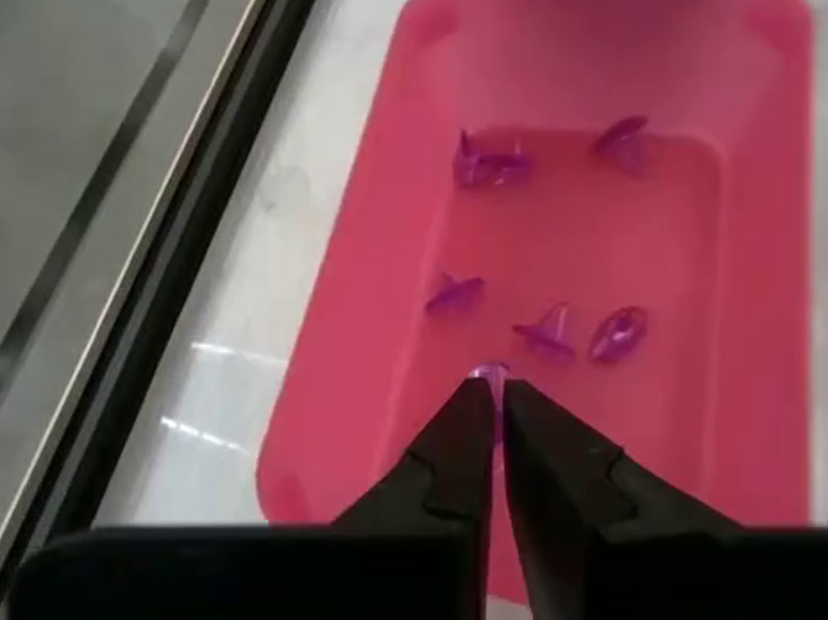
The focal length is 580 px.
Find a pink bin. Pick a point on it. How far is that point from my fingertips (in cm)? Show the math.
Where the fingertips would meet: at (498, 405), depth ~ 11.0 cm
Pink bin: at (760, 261), depth ~ 17.5 cm
Forward = object depth - fingertip depth = 17.5 - 11.0 = 6.5 cm
Right of the fingertips ~ 8.6 cm
Down from the fingertips ~ -3.2 cm
Distance = sqrt(forward**2 + right**2 + down**2) = sqrt(6.5**2 + 8.6**2 + (-3.2)**2) = 11.2 cm
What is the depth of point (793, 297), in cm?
14.8
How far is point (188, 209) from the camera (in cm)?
25.2
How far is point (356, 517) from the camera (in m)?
0.06
